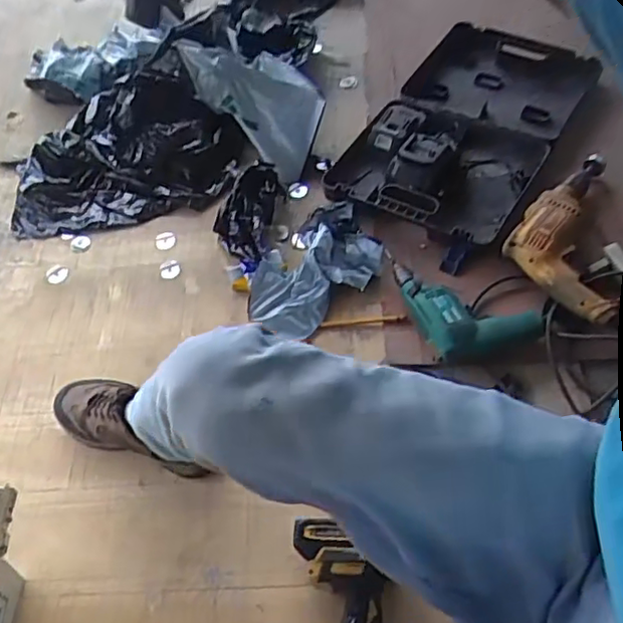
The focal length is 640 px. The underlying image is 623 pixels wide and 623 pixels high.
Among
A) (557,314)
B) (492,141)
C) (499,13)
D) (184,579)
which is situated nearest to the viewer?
(184,579)

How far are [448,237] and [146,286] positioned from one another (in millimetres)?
504

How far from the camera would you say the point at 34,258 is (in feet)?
3.721

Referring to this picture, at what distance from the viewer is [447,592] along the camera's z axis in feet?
1.570

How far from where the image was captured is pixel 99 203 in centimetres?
118.2

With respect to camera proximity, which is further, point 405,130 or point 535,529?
point 405,130

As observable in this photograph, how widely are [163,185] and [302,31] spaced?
1.660 ft

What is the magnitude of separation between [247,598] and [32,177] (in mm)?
861

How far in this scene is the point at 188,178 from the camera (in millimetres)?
1184

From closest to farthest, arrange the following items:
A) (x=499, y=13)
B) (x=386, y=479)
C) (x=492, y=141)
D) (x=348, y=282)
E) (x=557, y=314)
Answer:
(x=386, y=479)
(x=557, y=314)
(x=348, y=282)
(x=492, y=141)
(x=499, y=13)

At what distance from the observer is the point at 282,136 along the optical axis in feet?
3.748

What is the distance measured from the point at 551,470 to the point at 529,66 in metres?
1.047

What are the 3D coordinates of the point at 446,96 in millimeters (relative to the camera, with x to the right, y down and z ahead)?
(267, -425, 1267)

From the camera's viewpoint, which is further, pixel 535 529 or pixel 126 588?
pixel 126 588

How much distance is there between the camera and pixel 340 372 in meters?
0.455

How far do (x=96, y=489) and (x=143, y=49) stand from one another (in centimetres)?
92.6

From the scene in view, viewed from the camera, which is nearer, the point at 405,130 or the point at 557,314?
the point at 557,314

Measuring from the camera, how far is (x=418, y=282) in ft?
3.084

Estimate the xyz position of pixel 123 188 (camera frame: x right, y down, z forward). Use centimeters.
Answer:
(-34.9, -22.8, 118.7)

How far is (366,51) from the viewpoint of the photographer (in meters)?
1.359

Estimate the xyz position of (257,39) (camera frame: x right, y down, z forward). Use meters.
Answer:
(-0.117, -0.590, 1.391)

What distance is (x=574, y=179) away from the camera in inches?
40.87

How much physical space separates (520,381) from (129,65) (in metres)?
1.006
